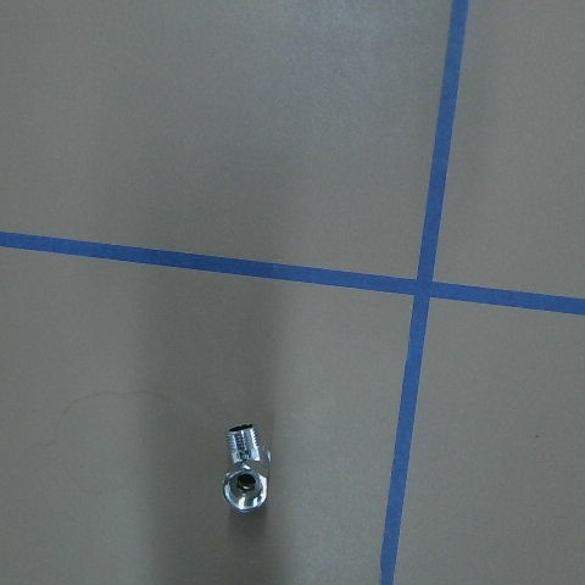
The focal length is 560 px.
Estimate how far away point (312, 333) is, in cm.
36.5
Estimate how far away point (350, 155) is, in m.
0.36
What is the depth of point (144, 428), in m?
0.38
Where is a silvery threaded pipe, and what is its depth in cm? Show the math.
Position in the image: (244, 480)
Edge pixels: (244, 511), (250, 425)
Size in the image = √((250 − 244)² + (511 − 425)²) = 86 px
True size ≈ 4.8 cm
Depth = focal length × true size / size in the image = 560 × 4.8 / 86 = 31.3 cm
